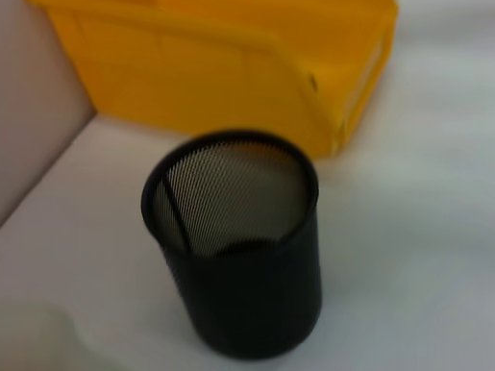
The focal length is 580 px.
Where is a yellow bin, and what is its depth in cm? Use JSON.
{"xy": [190, 45], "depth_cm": 36.2}
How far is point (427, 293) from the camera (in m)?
0.34
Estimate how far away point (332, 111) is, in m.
0.36
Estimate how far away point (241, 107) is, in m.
0.39
